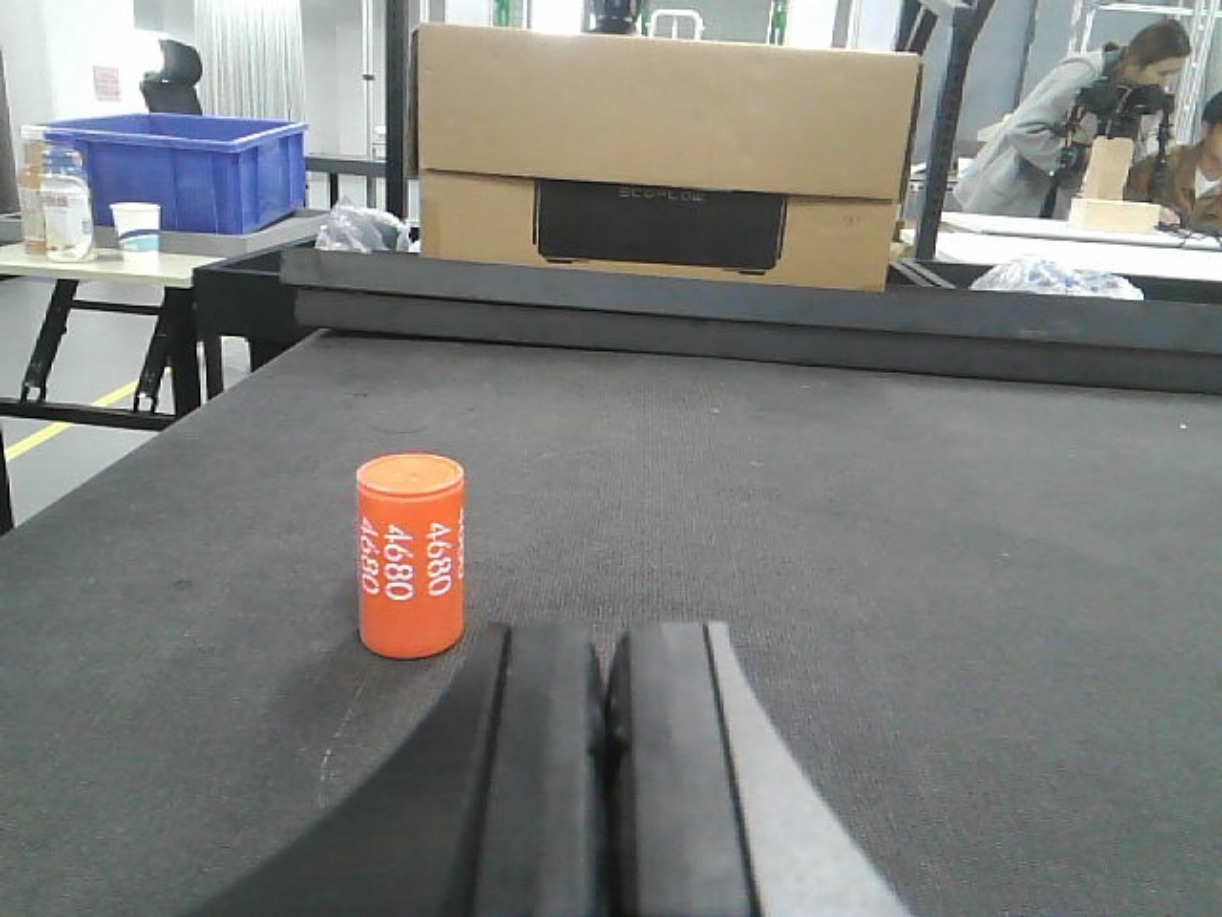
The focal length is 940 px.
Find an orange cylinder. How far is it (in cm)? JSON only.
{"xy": [411, 556], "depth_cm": 40.2}
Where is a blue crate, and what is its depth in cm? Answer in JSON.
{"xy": [182, 167], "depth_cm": 152.2}
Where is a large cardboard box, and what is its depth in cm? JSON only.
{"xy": [661, 151], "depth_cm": 90.0}
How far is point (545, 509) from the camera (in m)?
0.579
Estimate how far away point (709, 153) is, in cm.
90.0
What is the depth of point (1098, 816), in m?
0.351
